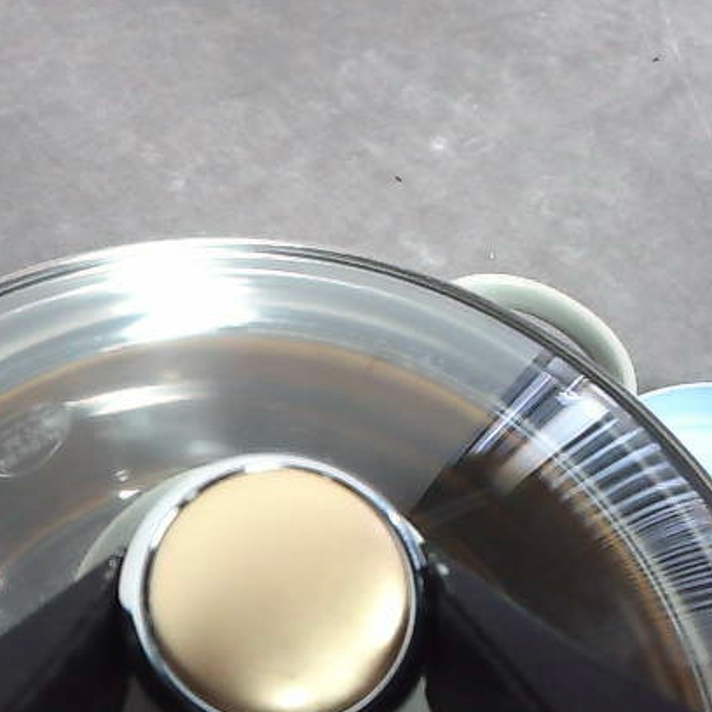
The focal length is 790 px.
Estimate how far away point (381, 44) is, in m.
0.51
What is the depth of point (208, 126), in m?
0.45
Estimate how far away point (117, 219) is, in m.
0.41
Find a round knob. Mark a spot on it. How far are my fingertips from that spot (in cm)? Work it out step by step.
Where the fingertips would meet: at (273, 572), depth ≈ 13.3 cm
Round knob: at (280, 595), depth ≈ 10.5 cm
Forward = object depth - fingertip depth = 10.5 - 13.3 = -2.8 cm
Right of the fingertips ≈ 0.1 cm
Down from the fingertips ≈ -0.3 cm
Straight-line distance = sqrt(forward^2 + right^2 + down^2) = sqrt((-2.8)^2 + 0.1^2 + (-0.3)^2) = 2.8 cm
